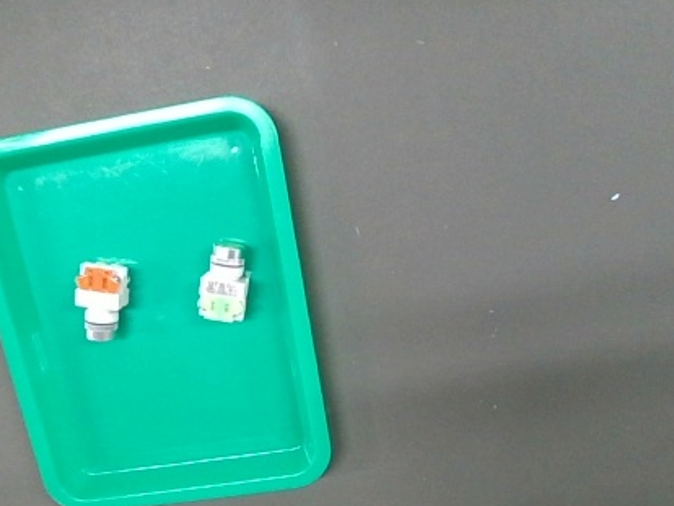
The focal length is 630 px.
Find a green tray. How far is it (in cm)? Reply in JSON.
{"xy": [191, 407], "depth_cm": 57.4}
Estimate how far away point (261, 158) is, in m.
0.492
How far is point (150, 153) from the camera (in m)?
0.519
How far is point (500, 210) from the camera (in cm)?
51.3
